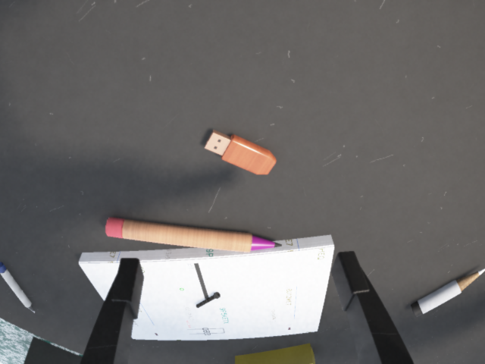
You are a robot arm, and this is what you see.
Who's farther from the camera here, the book seen at x=241, y=283 or the plug seen at x=241, y=152?
Options: the book | the plug
the book
Find the distance between the bolt seen at x=208, y=299 and the camera.
Options: 16.7 centimetres | 27.2 centimetres
27.2 centimetres
From the camera's point of view, is point x=388, y=2 more than 20 centimetres away?
Options: Yes | No
No
Please determine how far apart the book seen at x=241, y=283 and point x=436, y=360 are.
Options: 12.3 centimetres | 53.3 centimetres | 25.6 centimetres | 5.9 centimetres
53.3 centimetres
